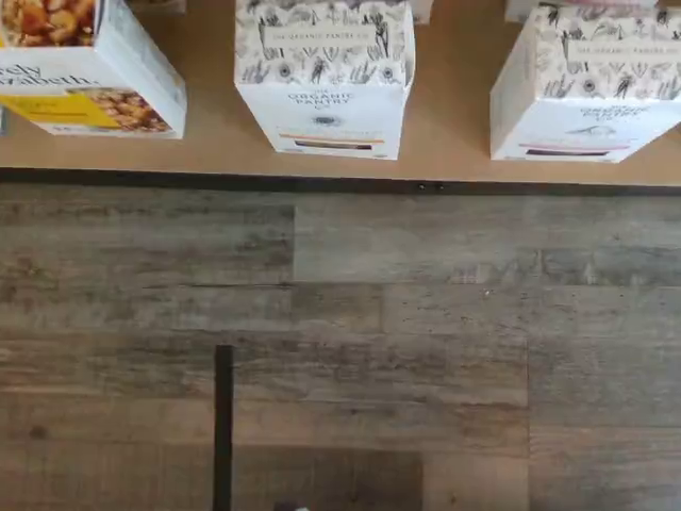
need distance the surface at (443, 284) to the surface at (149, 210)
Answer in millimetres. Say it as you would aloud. three hundred twenty-seven millimetres
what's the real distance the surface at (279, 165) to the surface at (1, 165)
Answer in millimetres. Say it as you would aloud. two hundred seventy-seven millimetres
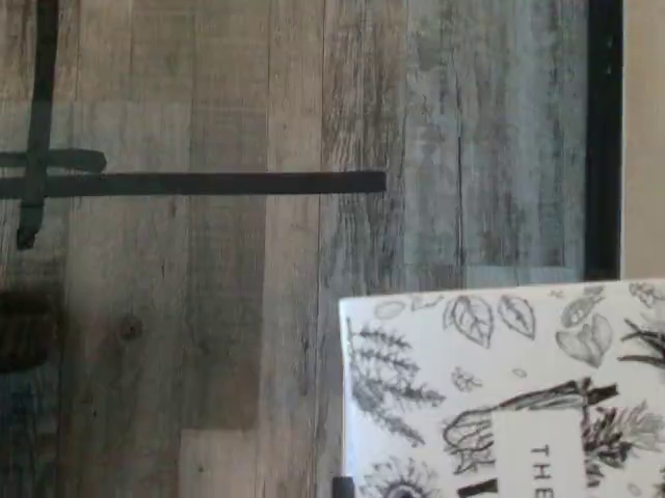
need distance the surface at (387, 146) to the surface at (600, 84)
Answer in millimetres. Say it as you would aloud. one hundred eighty-four millimetres
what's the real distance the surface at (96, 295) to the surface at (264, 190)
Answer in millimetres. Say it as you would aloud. one hundred sixty-six millimetres
